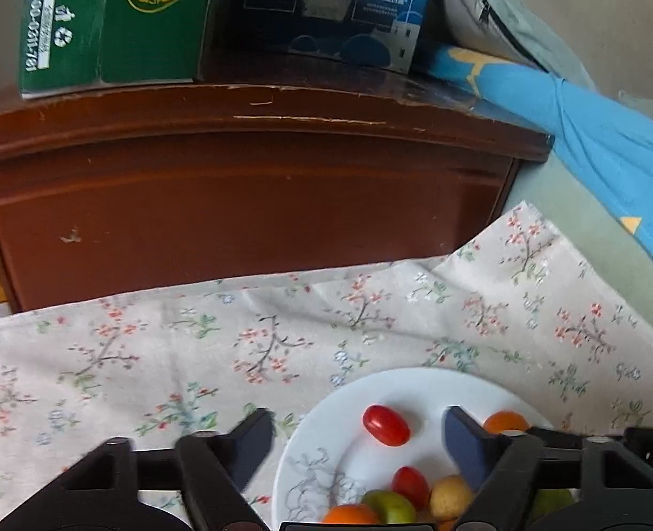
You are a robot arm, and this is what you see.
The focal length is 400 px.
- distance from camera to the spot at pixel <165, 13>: 17.2 centimeters
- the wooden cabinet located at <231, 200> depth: 27.2 centimeters
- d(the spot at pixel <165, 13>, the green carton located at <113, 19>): 3.0 centimeters
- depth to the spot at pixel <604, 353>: 26.8 centimeters
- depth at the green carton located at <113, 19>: 16.4 centimeters
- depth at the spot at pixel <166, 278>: 28.8 centimeters
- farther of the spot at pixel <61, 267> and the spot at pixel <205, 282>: The spot at pixel <205, 282>
